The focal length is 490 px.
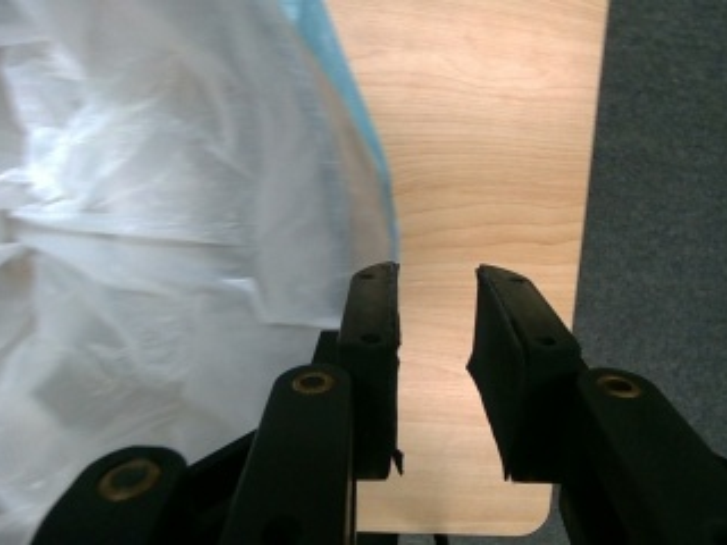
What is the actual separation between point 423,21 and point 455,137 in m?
0.08

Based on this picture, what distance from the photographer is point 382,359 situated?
76 millimetres

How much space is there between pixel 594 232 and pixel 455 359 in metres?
0.77

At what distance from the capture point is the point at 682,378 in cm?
103.9

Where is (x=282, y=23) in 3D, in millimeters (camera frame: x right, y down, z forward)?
(-56, -174, 347)

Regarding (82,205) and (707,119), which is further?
(707,119)

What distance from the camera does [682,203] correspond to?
1.00 meters

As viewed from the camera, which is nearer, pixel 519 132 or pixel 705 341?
pixel 519 132

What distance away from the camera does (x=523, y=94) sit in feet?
1.16

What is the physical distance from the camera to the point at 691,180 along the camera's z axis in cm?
100.1

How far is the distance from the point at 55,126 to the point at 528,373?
0.38m

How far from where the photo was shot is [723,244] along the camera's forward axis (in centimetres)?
101.4

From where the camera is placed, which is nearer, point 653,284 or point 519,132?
point 519,132

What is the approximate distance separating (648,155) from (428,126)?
2.806 ft

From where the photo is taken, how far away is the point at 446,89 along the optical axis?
0.35m

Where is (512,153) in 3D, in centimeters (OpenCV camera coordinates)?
(11.1, -8.8, 35.9)

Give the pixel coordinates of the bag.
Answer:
(121, 253)

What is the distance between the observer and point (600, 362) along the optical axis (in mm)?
1032
